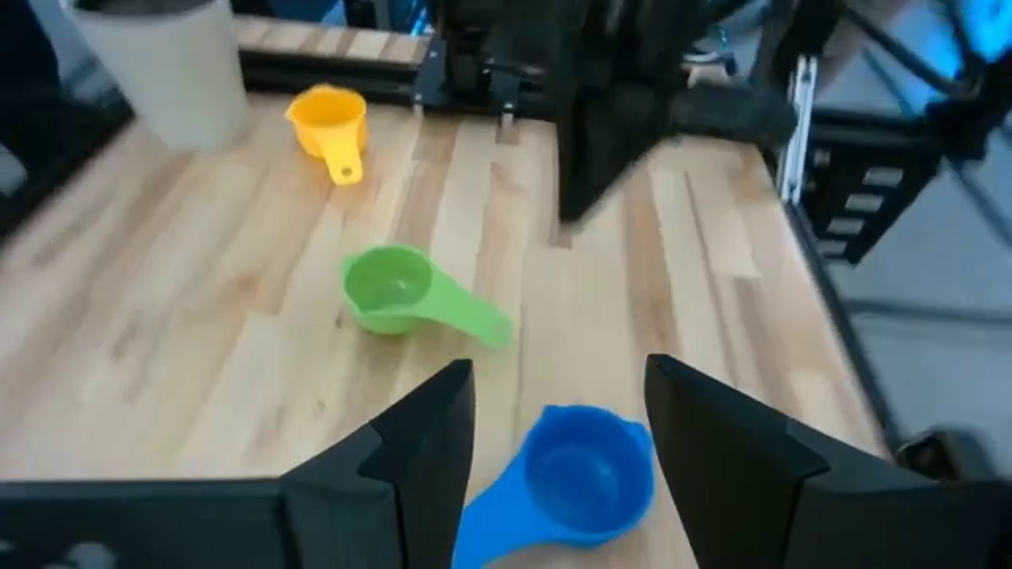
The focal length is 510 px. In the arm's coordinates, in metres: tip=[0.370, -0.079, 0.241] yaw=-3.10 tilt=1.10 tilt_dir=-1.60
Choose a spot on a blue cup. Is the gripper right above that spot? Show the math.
Blue cup: at (571, 495)
Going straight down, the gripper lands: below the picture
Gap right in the picture ≈ 0.059 m
Gap up in the picture ≈ 0.069 m
Picture right, in the arm's axes = (cos(yaw), sin(yaw)) = (cos(-3.10), sin(-3.10)) = (-0.999, -0.042)
Picture up, in the arm's axes = (-sin(yaw), cos(yaw)) = (0.042, -0.999)
Move = gap right × picture right + gap up × picture up = 0.059 × (-0.999, -0.042) + 0.069 × (0.042, -0.999) = (-0.056, -0.071) m
Target = tip + move = (0.370, -0.079) + (-0.056, -0.071) = (0.314, -0.150) m
Distance to move = √((-0.056)² + (-0.071)²) = 0.090 m
Lined up (within 0.02 m)? 0.090 ≥ 0.02, so no
